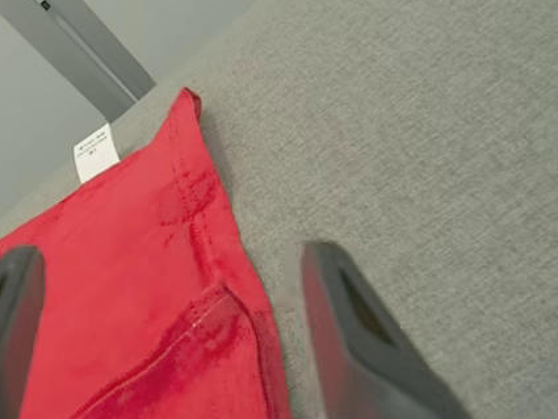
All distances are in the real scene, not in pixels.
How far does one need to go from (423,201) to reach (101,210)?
0.158m

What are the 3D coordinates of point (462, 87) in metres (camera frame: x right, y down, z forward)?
(0.061, -0.041, 0.235)

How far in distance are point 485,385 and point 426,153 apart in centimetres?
8.2

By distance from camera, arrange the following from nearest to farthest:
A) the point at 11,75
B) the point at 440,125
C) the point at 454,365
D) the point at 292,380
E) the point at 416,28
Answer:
1. the point at 454,365
2. the point at 292,380
3. the point at 440,125
4. the point at 416,28
5. the point at 11,75

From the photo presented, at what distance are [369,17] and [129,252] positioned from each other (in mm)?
148

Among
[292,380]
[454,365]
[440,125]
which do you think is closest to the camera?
[454,365]

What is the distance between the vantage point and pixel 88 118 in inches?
26.87

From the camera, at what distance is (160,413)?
207mm

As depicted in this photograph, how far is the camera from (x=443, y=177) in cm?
21.2

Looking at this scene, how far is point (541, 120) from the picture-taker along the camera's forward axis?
0.208m

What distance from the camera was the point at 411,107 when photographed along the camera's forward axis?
24.2 centimetres

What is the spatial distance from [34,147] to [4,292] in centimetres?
64.1

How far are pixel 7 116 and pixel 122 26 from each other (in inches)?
6.21

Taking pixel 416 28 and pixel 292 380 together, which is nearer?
pixel 292 380

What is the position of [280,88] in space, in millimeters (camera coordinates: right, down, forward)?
(0, -55, 302)

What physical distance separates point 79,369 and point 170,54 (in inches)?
19.36

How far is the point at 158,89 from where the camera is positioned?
1.320ft

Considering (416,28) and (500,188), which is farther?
(416,28)

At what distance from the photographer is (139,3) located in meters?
0.638

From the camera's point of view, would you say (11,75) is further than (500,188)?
Yes

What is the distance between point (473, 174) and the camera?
20.8cm

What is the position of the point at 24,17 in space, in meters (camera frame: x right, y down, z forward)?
(-0.253, -0.194, 0.612)

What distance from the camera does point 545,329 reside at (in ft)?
0.554
